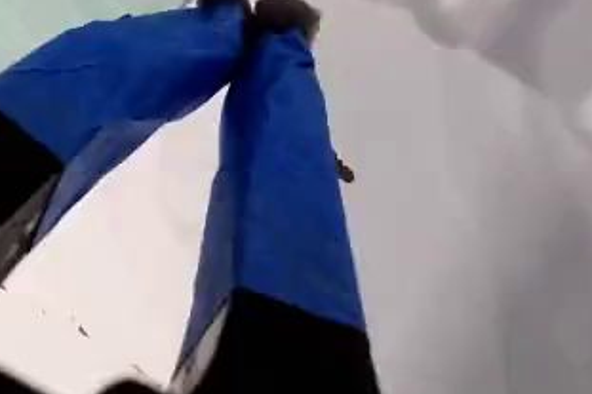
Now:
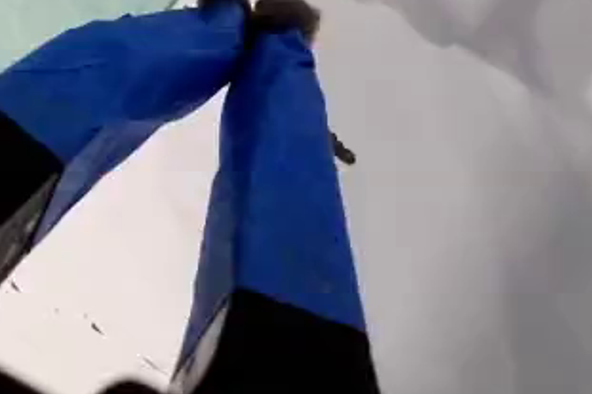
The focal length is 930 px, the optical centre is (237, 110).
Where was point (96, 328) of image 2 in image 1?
[83, 331]
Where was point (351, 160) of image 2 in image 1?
[349, 178]
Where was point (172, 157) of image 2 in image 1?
[170, 163]
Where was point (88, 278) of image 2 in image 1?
[80, 282]
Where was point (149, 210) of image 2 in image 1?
[145, 217]
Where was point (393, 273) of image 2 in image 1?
[389, 292]
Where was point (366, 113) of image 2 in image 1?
[369, 133]
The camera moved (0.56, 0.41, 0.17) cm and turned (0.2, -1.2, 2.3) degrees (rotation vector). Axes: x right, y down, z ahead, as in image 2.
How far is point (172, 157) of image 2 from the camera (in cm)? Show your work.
Same point in image 1: (170, 163)
Lens distortion: small
Without the rotation = (170, 163) rotated by (-0.2, 1.2, -2.3) degrees = (192, 168)
Disparity in x = 192 − 172 = 20 px
Pixels from centre = 192 − 237 = -45 px
Depth = (focal length × move right − pixels from centre × move ahead) ÷ disparity = (930 × 0.56 − (-45) × 0.17) ÷ 20 = (520.8 − (-7.65)) ÷ 20 = 528.45 ÷ 20 = 26.4 cm
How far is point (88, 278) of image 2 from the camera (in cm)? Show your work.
Same point in image 1: (80, 282)
Lens distortion: small
Without the rotation = (80, 282) rotated by (-0.2, 1.2, -2.3) degrees = (107, 291)
Disparity in x = 107 − 88 = 19 px
Pixels from centre = 107 − 237 = -130 px
Depth = (focal length × move right − pixels from centre × move ahead) ÷ disparity = (930 × 0.56 − (-130) × 0.17) ÷ 19 = (520.8 − (-22.1)) ÷ 19 = 542.9 ÷ 19 = 28.6 cm
